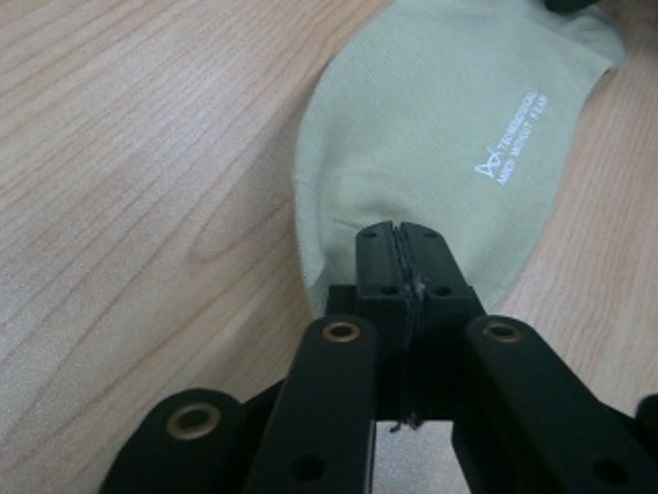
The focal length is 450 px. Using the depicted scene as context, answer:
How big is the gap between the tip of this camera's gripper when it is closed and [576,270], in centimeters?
6.1

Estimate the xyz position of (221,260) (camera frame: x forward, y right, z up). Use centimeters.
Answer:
(10.3, -2.4, -0.3)

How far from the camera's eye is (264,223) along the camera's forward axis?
10.8 centimetres

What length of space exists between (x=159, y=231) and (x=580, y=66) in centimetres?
15.9

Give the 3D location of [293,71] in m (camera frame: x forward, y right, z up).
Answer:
(0.129, -0.010, 0.051)

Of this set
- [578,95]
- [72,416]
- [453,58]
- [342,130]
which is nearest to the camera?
[72,416]

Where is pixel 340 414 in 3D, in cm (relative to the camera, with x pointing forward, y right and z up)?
(5.4, 0.1, -2.0)

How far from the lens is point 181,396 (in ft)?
0.20

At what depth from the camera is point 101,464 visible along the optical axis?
8.3 cm

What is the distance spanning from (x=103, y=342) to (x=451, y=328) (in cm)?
6.7

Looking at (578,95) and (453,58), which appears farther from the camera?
(578,95)

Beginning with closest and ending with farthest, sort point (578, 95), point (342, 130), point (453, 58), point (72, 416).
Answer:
1. point (72, 416)
2. point (342, 130)
3. point (453, 58)
4. point (578, 95)

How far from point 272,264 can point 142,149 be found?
42 mm

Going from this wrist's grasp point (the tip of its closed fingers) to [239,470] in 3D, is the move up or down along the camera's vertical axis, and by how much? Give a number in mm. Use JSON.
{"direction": "down", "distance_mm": 21}

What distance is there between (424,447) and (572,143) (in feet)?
0.38

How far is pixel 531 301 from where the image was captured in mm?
120

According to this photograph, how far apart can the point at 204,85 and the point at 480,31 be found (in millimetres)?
93

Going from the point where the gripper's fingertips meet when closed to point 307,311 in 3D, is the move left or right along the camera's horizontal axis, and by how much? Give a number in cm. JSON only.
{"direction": "left", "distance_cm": 2.1}

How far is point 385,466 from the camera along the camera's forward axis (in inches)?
3.73

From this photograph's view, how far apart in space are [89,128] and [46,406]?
0.06 meters

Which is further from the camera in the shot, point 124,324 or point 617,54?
point 617,54

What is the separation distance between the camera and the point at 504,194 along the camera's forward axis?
11.9 centimetres

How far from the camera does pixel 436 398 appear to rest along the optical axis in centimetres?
7.5

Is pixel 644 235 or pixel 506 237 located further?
pixel 644 235

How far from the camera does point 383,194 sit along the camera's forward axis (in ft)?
0.33

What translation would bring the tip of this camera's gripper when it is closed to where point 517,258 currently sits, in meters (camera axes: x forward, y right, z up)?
(0.001, 0.032, 0.004)

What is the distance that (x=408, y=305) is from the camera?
74 mm
